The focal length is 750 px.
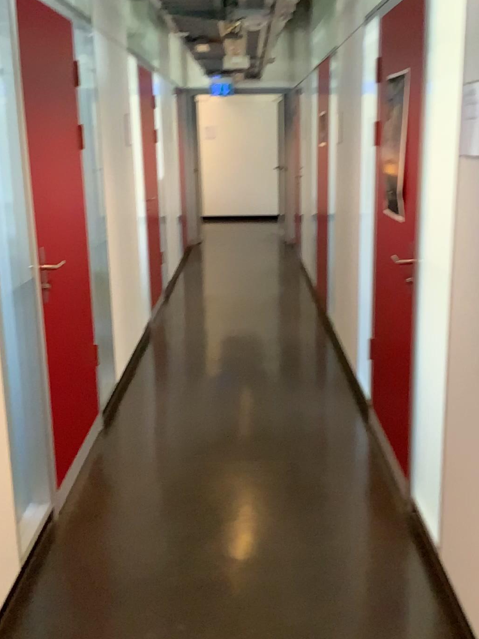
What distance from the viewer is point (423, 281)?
8.80 ft

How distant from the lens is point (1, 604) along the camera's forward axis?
2.51m

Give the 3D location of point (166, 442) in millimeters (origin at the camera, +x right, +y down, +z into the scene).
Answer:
(-382, 648, 3952)

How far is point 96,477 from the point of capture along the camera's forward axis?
3.57 meters

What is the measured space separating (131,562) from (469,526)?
1291 millimetres

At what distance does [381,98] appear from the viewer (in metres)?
3.29

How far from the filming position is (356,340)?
14.5 ft

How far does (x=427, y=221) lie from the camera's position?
2.58 metres

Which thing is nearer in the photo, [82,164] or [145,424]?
[82,164]

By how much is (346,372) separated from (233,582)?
2.40m

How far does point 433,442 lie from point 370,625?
24.9 inches

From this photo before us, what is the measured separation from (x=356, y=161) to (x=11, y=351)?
2367 mm

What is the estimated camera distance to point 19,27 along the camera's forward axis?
2791mm

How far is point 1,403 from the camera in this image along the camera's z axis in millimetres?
2496

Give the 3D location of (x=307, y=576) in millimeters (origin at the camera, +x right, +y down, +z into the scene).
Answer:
(249, 939, 2732)

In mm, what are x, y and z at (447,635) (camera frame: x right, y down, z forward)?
(665, 1009, 2365)

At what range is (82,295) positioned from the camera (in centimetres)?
386

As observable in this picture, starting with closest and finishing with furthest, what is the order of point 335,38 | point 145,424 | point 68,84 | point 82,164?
point 68,84 → point 82,164 → point 145,424 → point 335,38

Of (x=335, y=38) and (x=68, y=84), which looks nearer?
(x=68, y=84)

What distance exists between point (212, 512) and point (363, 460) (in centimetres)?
89

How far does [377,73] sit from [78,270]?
174 centimetres

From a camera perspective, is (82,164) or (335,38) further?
(335,38)

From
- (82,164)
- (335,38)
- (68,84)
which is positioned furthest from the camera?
(335,38)
